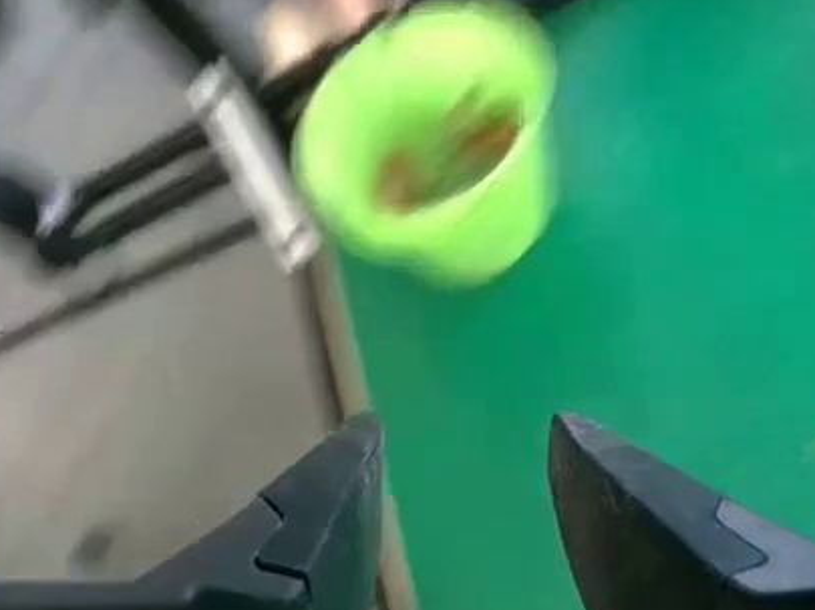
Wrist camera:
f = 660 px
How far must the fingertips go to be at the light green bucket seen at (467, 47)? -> 351 millimeters
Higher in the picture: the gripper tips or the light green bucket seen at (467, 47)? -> the light green bucket seen at (467, 47)
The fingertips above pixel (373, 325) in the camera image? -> no
